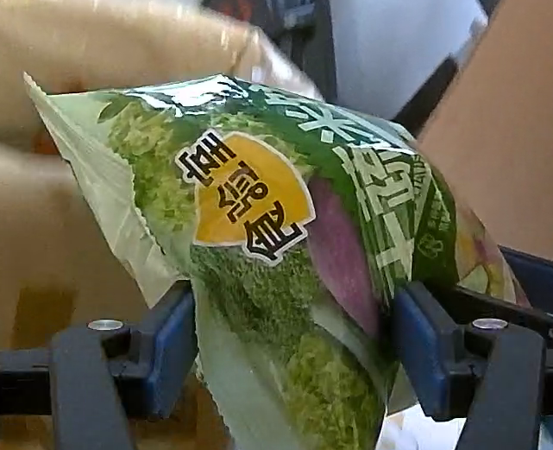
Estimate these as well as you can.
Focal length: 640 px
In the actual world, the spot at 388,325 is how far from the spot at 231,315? 3.1 cm
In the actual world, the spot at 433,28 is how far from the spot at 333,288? 145.3 cm
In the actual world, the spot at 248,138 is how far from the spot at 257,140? 0.2 cm
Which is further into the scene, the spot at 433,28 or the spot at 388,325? The spot at 433,28
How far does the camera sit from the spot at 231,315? 12.5 cm
